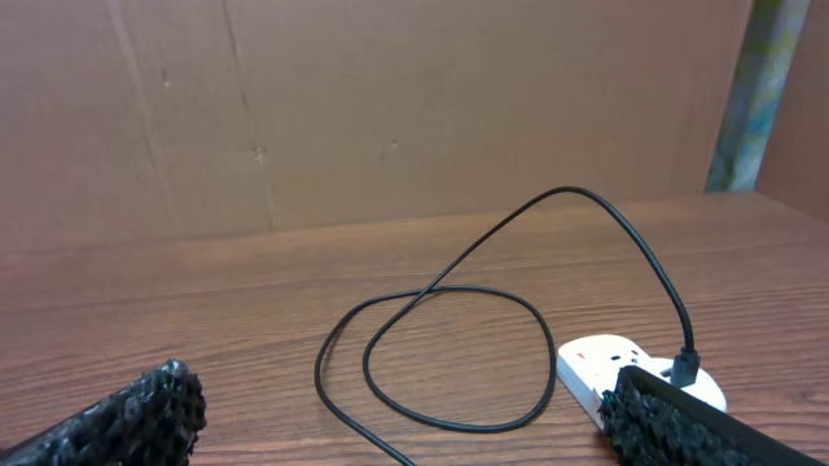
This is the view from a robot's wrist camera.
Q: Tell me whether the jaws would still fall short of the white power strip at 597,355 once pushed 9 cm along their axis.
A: Yes
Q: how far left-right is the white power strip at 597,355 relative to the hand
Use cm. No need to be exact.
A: Right: 14 cm
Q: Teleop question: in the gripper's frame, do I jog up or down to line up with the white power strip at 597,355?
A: Down
